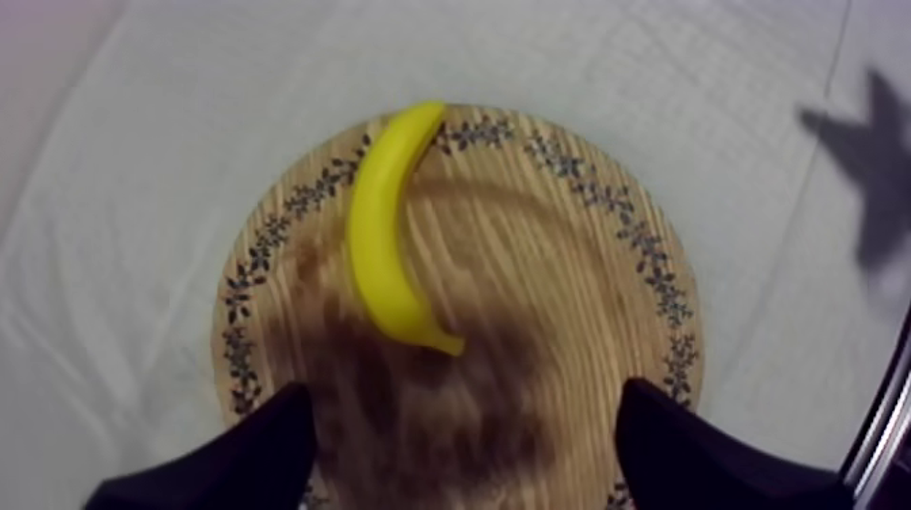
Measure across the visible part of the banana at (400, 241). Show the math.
Actual span ≈ 14.1 cm
Opposite edges: (391, 119), (409, 343)
Span in pixels = √((409 − 391)² + (343 − 119)²) = 225 px
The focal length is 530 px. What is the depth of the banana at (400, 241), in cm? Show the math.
Distance = focal length × actual span / span in pixels = 530 × 14.1 / 225 = 33.2 cm
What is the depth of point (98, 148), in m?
0.371
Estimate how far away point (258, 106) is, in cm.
36.0
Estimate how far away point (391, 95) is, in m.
0.351
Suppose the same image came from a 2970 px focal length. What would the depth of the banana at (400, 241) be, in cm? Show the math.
Distance = focal length × actual span / span in pixels = 2970 × 14.1 / 225 = 186.1 cm
